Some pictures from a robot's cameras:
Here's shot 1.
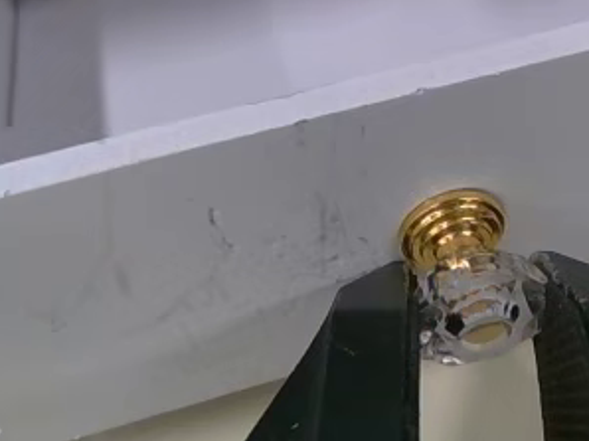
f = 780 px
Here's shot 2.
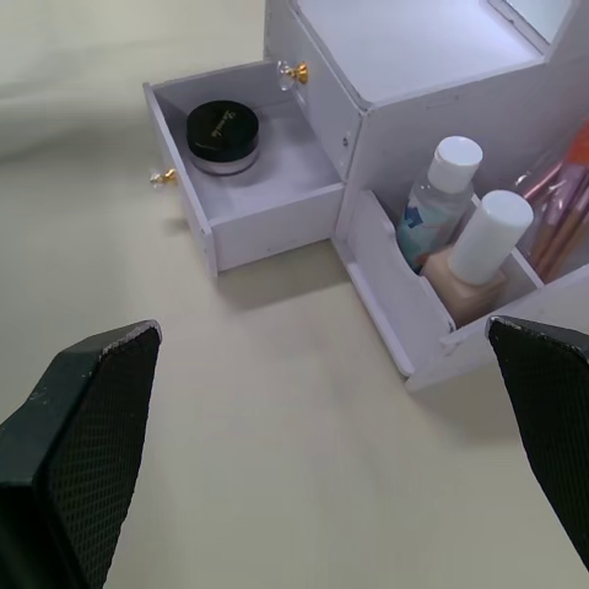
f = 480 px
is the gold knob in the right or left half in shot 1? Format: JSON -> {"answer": "right"}
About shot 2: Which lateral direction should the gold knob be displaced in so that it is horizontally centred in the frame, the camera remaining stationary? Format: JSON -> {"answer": "right"}
